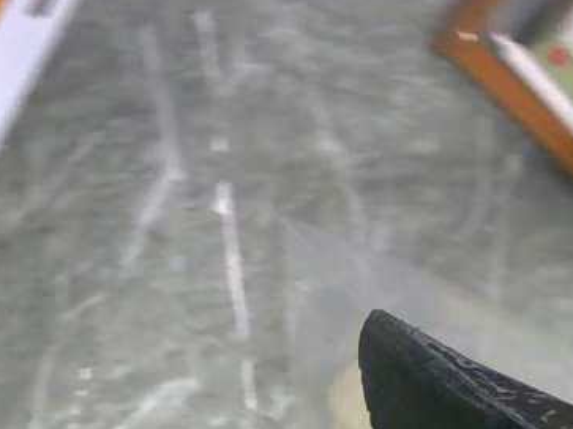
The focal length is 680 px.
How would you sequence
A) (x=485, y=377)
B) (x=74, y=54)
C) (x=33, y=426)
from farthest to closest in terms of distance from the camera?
1. (x=74, y=54)
2. (x=33, y=426)
3. (x=485, y=377)

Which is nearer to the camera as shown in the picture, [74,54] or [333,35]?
[74,54]

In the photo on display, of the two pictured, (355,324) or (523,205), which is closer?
(355,324)

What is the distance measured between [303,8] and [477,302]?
238 mm

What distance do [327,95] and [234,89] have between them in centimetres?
6.8

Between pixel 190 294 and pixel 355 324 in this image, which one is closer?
pixel 190 294

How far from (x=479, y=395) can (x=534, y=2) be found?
0.520 meters

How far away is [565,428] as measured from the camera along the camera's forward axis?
0.287 ft

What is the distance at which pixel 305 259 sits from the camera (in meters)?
0.451

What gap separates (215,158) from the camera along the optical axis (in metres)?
0.435

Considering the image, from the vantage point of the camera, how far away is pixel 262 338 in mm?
430

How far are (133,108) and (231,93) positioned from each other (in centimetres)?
6.7

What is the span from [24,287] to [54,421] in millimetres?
78

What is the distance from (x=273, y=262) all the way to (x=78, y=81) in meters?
0.167

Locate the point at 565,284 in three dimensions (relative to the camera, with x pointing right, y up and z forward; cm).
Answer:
(20.4, -5.3, 53.9)

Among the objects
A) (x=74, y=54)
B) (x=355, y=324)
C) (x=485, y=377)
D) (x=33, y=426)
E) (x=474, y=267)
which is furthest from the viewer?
(x=474, y=267)

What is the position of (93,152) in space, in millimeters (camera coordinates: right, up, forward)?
(-117, 38, 402)

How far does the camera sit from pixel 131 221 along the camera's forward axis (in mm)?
405

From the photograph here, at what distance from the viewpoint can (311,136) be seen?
46.8 cm

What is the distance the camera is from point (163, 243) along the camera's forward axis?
41.2 centimetres

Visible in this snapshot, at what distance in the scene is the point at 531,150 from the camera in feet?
1.787

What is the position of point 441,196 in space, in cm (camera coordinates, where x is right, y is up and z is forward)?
(10.7, 1.2, 50.5)

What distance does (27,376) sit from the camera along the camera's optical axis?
365 mm
